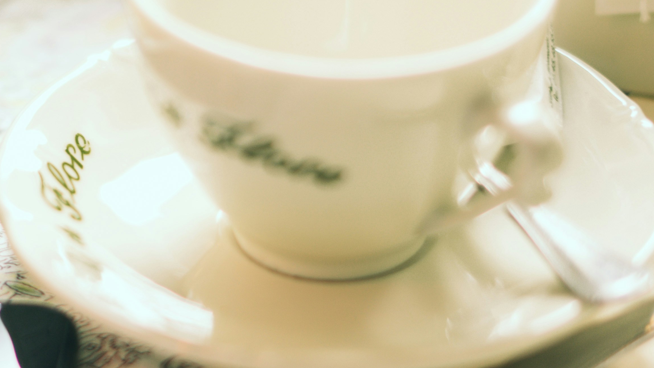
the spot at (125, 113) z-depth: 16.6 inches.
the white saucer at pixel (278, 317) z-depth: 14.3 inches.
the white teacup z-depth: 14.2 inches.
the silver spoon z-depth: 13.8 inches.
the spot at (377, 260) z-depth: 14.7 inches.
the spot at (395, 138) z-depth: 13.5 inches.
